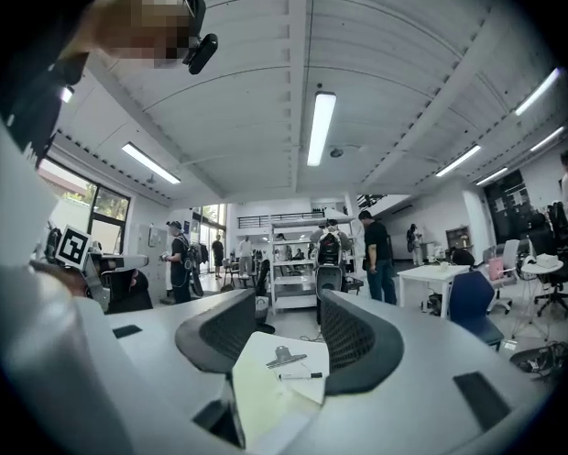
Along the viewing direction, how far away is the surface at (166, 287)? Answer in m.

~2.84 m.

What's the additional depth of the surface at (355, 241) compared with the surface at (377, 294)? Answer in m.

~0.87 m.

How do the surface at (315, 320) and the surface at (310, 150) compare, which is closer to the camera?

The surface at (310, 150).

